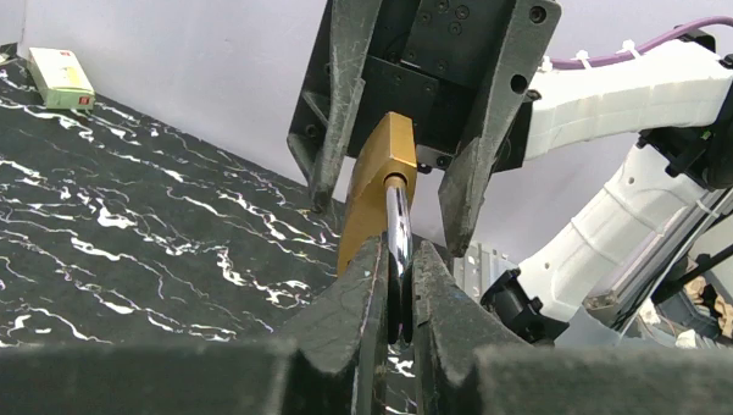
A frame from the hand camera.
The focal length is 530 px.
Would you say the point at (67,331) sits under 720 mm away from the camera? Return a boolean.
True
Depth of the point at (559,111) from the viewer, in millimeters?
367 mm or so.
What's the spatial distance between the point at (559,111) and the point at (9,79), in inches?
I'd say 29.4 in.
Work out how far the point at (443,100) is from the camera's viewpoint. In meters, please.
It's roughly 0.251 m from the lens.
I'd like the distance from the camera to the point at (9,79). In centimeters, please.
That's 75.5 cm.
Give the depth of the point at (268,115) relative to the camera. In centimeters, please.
That's 81.8 cm.
